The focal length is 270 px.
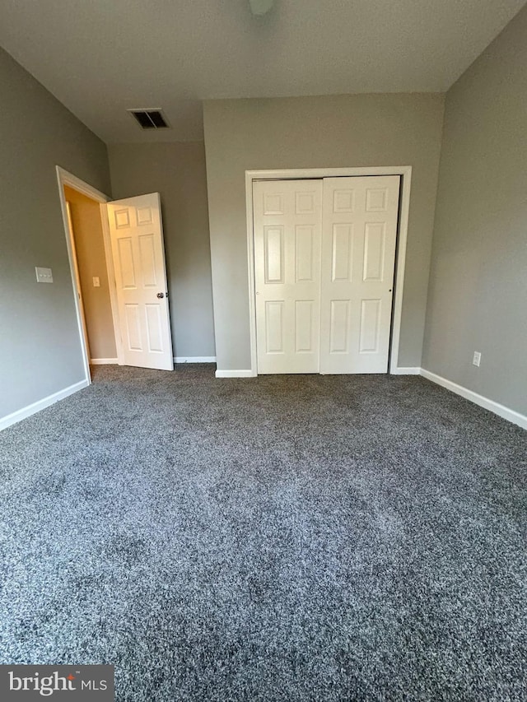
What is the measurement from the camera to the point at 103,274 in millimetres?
3459

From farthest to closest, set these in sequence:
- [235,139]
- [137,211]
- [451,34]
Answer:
[137,211]
[235,139]
[451,34]

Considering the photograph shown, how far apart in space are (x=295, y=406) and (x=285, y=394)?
28 cm

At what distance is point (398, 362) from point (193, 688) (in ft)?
9.66

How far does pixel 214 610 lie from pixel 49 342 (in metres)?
2.52

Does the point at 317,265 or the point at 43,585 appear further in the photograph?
the point at 317,265

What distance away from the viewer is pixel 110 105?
2.64 m

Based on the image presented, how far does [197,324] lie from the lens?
371cm

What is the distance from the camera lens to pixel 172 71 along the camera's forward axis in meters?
2.24

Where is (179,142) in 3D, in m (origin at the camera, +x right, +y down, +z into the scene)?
(-1.03, -2.58, 3.31)

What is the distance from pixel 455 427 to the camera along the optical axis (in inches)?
70.9

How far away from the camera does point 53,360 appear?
2.41 metres

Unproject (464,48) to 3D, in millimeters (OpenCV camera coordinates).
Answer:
(1531, -2305, 2037)

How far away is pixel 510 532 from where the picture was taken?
1.01m

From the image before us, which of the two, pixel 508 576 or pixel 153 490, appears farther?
pixel 153 490

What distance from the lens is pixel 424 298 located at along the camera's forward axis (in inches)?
111

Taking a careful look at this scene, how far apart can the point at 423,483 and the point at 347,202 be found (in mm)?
2561

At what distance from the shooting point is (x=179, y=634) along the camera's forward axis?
2.30 feet

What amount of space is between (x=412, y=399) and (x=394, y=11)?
274 cm

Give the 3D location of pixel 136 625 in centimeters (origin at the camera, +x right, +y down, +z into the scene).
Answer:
(-34, 74, 73)

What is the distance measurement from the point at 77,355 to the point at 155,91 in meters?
2.60

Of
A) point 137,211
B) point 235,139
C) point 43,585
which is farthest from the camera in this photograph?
point 137,211
